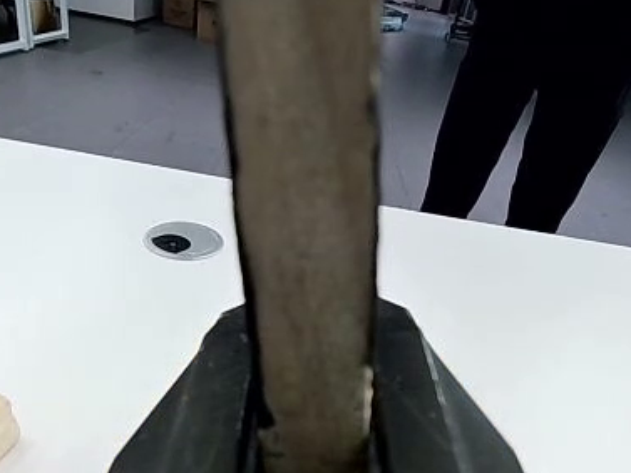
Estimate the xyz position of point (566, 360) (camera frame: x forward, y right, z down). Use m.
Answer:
(0.333, 0.168, 0.083)

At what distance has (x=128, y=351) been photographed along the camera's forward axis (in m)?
0.273

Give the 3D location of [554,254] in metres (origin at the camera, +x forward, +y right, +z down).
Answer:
(0.470, 0.222, 0.018)

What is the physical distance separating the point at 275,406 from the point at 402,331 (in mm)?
25

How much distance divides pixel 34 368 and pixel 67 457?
60 millimetres

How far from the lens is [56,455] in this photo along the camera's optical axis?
0.212m

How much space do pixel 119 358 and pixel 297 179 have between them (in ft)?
0.807

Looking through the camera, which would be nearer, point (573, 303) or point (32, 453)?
point (32, 453)

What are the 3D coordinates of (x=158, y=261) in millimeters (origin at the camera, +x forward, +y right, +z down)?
(358, -111, 18)

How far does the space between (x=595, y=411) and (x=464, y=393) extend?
0.930 ft

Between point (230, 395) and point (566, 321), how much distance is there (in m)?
0.371

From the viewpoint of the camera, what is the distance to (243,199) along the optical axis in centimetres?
5.7

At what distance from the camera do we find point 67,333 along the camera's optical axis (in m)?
0.279

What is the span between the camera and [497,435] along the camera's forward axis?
60 mm

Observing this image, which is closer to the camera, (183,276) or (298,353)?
(298,353)

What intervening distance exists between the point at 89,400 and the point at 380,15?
0.799 ft

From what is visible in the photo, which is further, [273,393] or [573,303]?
[573,303]

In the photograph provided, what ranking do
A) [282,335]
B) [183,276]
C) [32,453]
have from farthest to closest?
[183,276]
[32,453]
[282,335]

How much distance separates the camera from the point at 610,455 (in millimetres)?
264

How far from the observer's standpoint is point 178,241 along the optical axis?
1.261ft

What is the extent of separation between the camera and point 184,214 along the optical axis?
0.424 meters

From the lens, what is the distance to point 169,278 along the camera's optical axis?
0.342m

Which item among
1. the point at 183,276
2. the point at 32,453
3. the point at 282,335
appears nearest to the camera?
the point at 282,335
